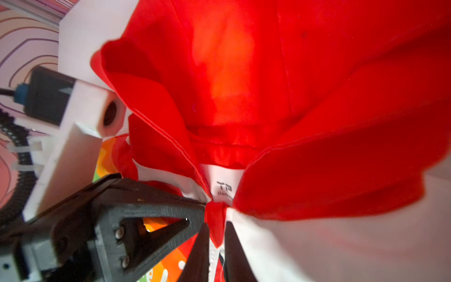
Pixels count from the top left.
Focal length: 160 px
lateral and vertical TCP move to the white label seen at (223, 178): right 0.2 cm / up 0.7 cm
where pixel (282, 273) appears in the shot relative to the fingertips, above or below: below
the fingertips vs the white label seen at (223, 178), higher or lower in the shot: lower
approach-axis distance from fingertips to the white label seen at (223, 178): 3.7 cm
